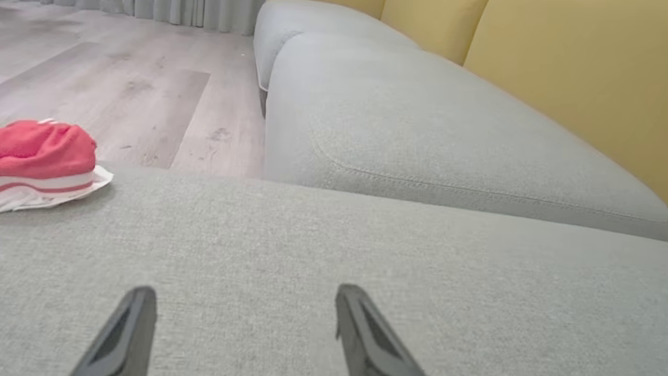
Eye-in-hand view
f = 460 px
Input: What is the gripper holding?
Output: The gripper isn't holding anything.
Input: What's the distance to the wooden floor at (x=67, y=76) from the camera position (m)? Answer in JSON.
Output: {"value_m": 1.79}
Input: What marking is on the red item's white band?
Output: a red stripe
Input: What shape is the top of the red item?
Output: rounded, like a dome
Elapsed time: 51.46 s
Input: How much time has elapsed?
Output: 51.46 s
